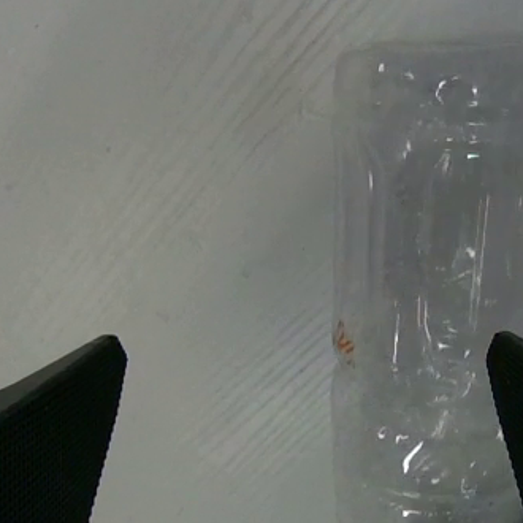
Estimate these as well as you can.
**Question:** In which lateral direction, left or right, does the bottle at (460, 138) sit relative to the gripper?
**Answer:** right

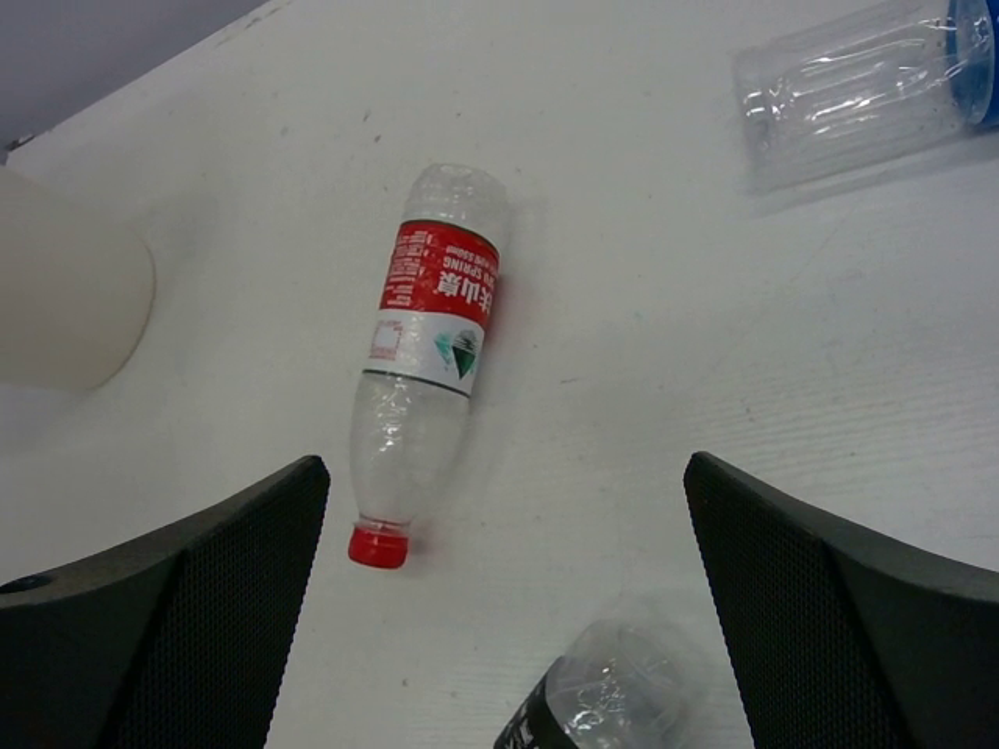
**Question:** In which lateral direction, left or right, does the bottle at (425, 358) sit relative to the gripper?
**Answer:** left

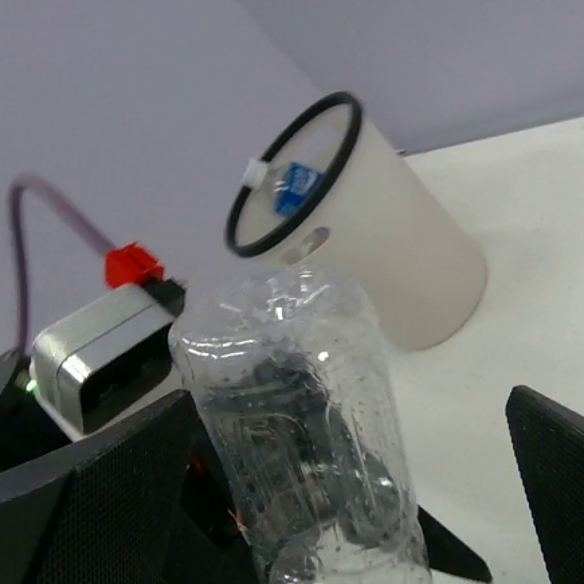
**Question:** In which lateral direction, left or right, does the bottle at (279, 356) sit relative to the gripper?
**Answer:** left

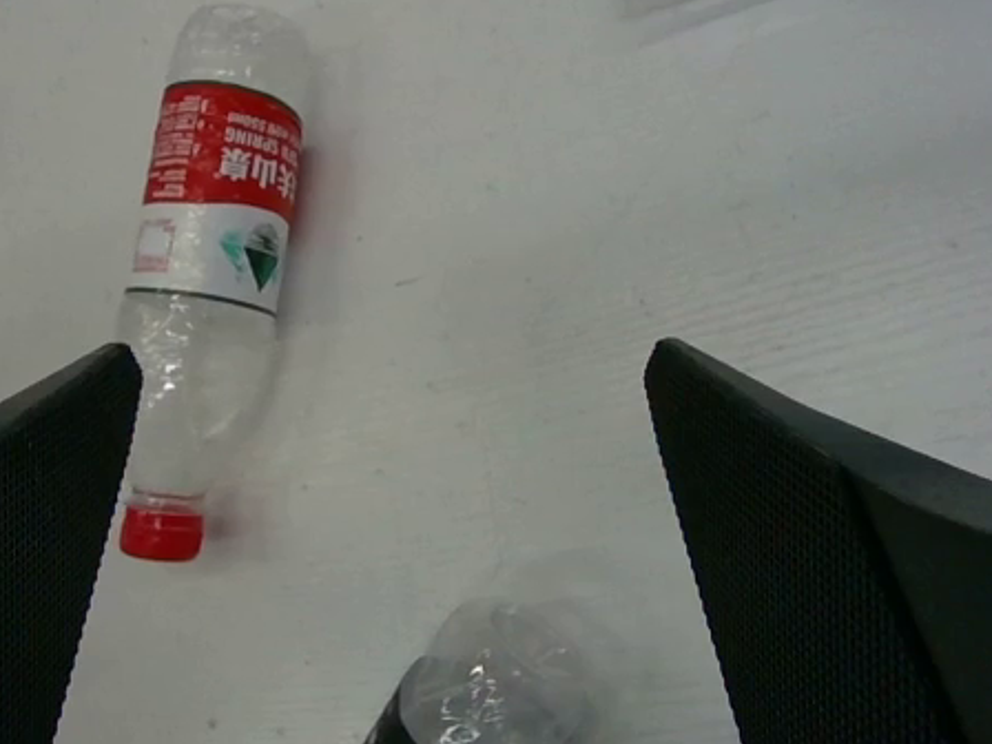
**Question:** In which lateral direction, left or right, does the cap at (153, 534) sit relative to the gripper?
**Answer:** left

